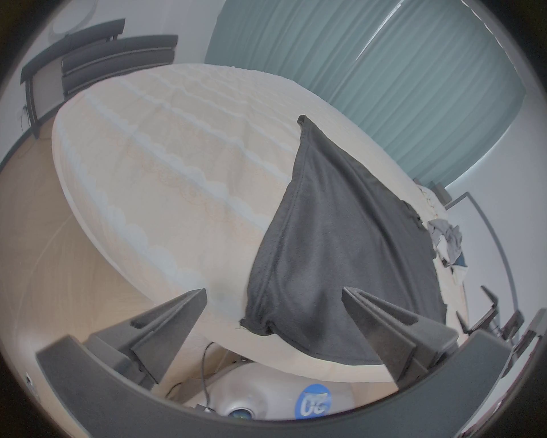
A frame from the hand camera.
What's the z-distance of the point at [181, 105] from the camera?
As far as I can tell, the point at [181, 105] is 177 millimetres from the camera.

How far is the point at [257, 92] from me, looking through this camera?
The depth of the point at [257, 92] is 355 millimetres.

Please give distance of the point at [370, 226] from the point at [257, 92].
The actual distance between the point at [370, 226] and the point at [257, 92] is close to 462 millimetres.

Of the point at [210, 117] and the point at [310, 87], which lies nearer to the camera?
Comparing the point at [210, 117] and the point at [310, 87], the smaller distance from the camera belongs to the point at [210, 117].

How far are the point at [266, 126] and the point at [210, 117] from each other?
The straight-line distance between the point at [266, 126] and the point at [210, 117] is 99 millimetres.

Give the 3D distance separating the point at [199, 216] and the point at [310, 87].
In the real scene, the point at [199, 216] and the point at [310, 87] are separated by 1734 millimetres, point to point.

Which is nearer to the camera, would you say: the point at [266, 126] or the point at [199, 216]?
The nearer to the camera, of the point at [266, 126] and the point at [199, 216], is the point at [199, 216].

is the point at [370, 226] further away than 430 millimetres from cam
No.

